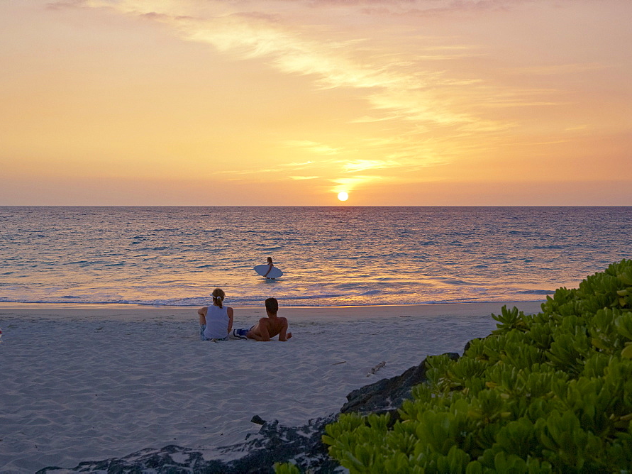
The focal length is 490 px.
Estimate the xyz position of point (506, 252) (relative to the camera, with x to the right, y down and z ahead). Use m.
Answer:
(14.67, 1.24, 36.93)

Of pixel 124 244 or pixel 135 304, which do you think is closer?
pixel 135 304

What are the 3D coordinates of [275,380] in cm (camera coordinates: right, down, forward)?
(-61, 219, 743)

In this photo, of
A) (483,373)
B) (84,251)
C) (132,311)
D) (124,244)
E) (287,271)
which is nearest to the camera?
(483,373)

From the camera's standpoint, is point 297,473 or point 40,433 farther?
point 40,433

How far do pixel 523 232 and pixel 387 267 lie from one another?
137 feet

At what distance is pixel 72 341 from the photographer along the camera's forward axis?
32.6 ft

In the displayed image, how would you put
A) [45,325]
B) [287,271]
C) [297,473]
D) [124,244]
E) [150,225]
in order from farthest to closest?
[150,225]
[124,244]
[287,271]
[45,325]
[297,473]

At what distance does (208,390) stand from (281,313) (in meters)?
7.34

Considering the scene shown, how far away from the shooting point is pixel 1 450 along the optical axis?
5.31m

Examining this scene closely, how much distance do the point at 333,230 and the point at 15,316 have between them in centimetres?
5574

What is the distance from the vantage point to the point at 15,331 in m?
11.0

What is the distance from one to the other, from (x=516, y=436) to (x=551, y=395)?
33 cm

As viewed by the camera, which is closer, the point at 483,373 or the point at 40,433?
the point at 483,373

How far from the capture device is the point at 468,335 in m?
10.5

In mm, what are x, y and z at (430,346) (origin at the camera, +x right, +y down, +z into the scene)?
(2264, 2160, 9496)

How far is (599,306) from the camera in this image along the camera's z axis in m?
2.36

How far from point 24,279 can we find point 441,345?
21.1 meters

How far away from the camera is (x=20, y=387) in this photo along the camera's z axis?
23.4 feet

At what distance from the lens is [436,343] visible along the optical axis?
980 centimetres

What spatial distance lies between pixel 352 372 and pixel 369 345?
6.08ft

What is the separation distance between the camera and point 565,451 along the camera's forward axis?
4.04ft

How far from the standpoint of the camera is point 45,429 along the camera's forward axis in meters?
5.79
